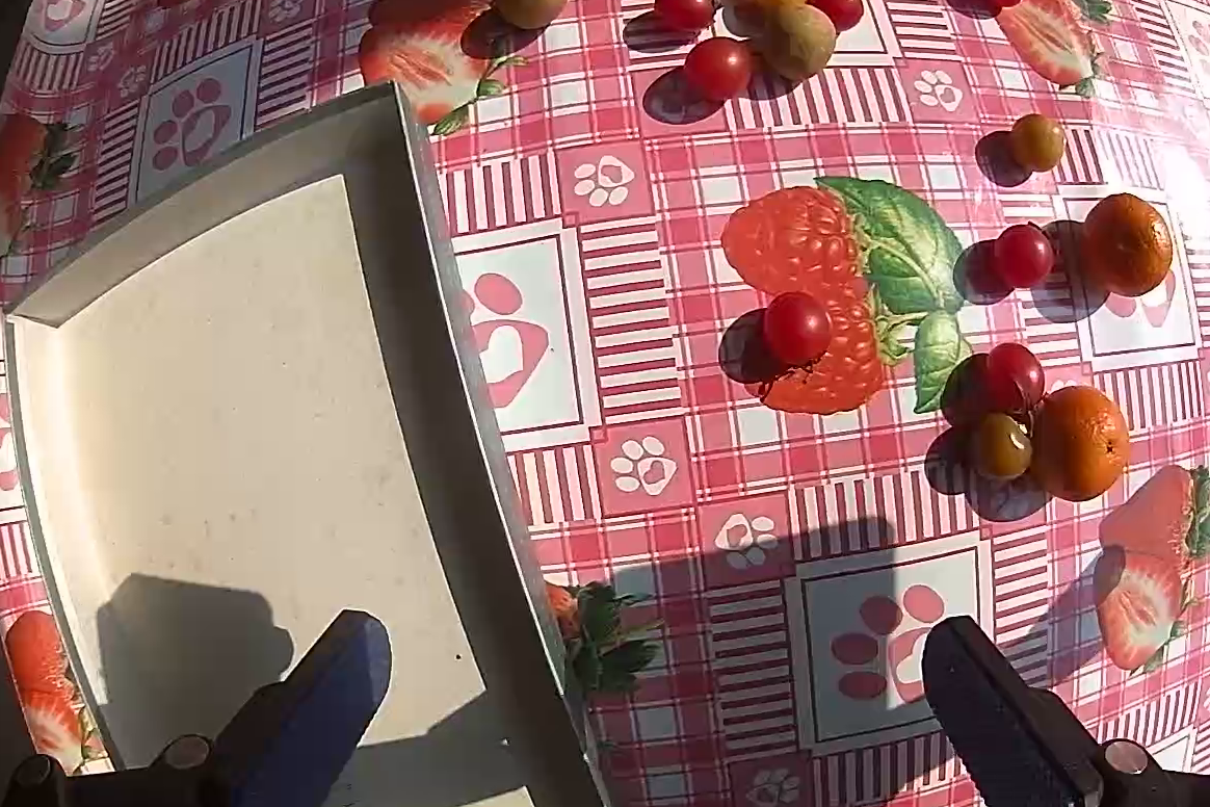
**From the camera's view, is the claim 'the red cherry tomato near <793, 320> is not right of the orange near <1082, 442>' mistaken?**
no

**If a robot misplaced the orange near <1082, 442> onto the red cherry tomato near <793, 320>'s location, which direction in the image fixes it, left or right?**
right

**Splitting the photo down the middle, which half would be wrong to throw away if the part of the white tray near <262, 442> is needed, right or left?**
left

